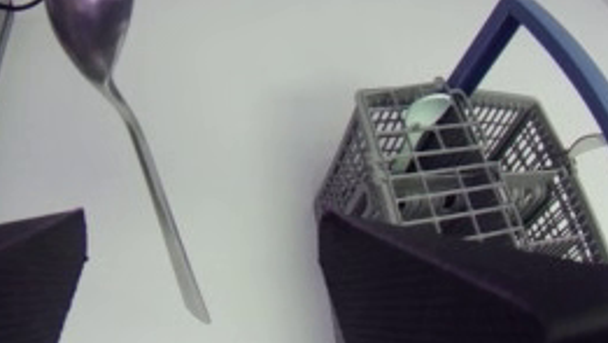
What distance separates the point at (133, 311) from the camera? 13 inches
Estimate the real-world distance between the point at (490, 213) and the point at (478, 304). 9 inches
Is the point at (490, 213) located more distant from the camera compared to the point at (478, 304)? yes
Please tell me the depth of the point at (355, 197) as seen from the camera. 13 inches
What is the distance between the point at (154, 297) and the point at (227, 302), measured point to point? 2 inches
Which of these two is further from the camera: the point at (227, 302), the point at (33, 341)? the point at (227, 302)
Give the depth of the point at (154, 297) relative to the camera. 13 inches
